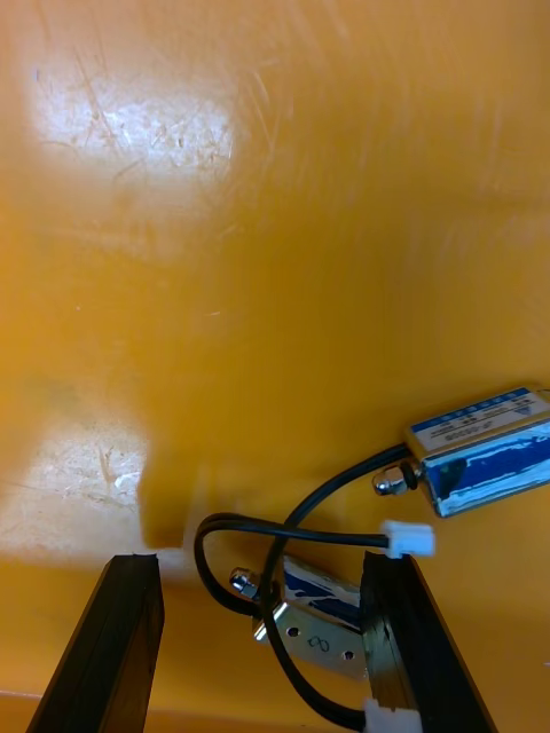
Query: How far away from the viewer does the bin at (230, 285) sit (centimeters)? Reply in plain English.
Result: The bin at (230, 285) has a depth from the camera of 8.9 centimeters.
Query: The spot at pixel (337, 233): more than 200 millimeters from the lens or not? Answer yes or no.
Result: No
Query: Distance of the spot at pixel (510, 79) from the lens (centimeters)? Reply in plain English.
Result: From the lens, the spot at pixel (510, 79) is about 7.6 centimeters away.
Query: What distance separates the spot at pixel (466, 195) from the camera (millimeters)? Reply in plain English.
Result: The distance between the lens and the spot at pixel (466, 195) is 82 millimeters.
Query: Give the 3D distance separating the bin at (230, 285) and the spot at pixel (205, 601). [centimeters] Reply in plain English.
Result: The vector from the bin at (230, 285) to the spot at pixel (205, 601) has a length of 8.3 centimeters.
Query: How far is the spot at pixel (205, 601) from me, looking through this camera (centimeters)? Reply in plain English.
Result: Measured from the camera, the spot at pixel (205, 601) is 11.7 centimeters away.
